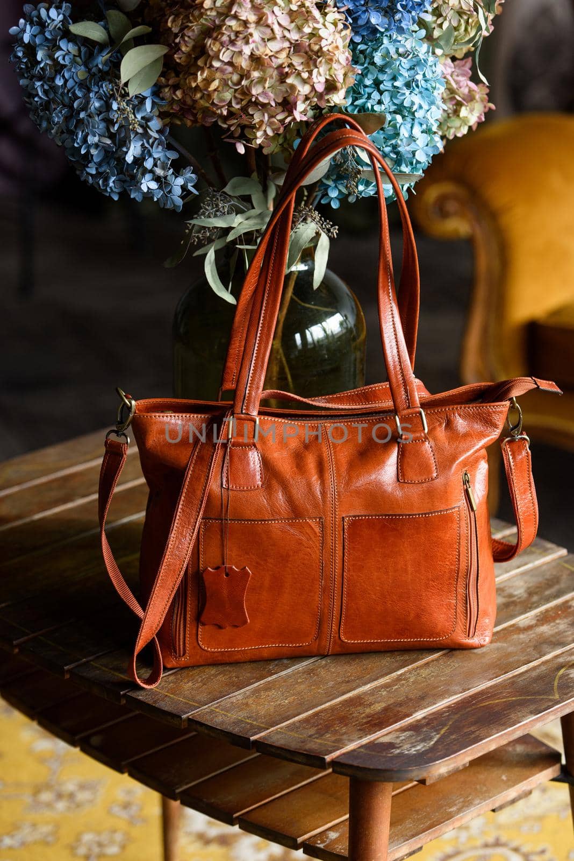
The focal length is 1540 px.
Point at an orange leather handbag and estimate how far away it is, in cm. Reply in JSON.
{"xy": [318, 486], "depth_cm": 148.8}
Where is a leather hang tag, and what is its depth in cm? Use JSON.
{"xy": [225, 597], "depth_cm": 148.6}
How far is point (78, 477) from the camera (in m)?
1.999
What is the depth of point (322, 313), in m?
1.710
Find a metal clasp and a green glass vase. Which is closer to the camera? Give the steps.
Metal clasp: at (122, 417), depth ≈ 149.3 cm
Green glass vase: at (297, 338), depth ≈ 169.6 cm
Compare the depths: 149.3 < 169.6
Answer: metal clasp
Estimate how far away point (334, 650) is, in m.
1.540
